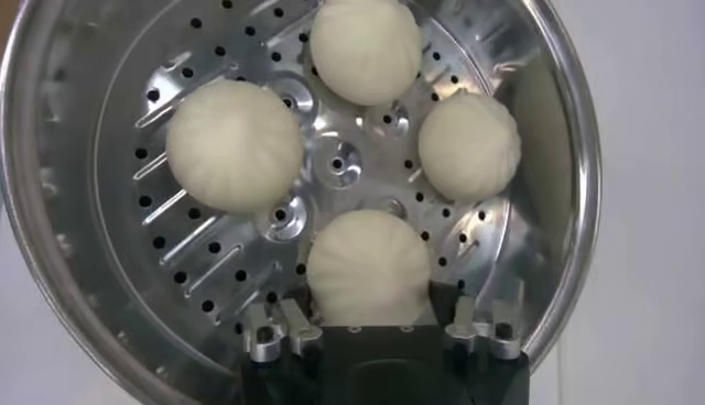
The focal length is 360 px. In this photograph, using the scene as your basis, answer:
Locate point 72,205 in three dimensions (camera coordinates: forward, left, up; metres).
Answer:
(0.170, 0.134, 0.002)

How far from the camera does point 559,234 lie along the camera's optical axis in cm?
22.6

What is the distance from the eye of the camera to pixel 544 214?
0.243 metres

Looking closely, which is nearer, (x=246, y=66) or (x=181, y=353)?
(x=181, y=353)

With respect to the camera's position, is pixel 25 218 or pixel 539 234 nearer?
pixel 25 218

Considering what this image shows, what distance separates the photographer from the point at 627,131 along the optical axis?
42.2 cm

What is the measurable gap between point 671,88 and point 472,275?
0.373 m

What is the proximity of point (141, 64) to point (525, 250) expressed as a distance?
271mm

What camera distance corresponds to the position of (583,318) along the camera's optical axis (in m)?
0.447

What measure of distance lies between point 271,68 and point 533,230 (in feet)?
0.684

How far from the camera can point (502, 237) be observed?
0.268 m

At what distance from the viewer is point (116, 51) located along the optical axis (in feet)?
0.649

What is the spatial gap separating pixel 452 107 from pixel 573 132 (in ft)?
0.259

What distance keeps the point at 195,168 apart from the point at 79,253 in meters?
0.063

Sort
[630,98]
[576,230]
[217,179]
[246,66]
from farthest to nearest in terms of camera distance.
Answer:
1. [630,98]
2. [246,66]
3. [576,230]
4. [217,179]

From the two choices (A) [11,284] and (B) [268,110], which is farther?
(A) [11,284]

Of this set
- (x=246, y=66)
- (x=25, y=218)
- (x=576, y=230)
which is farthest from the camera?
(x=246, y=66)

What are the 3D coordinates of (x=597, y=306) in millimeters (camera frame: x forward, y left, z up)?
(438, -295, -119)

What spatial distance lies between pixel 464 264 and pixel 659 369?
1.316 ft

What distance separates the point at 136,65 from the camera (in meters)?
0.210

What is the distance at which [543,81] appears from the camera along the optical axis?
247mm

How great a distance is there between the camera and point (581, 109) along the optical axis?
0.753ft

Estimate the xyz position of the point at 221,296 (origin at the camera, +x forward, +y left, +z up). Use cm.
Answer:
(21.5, 7.9, -5.2)
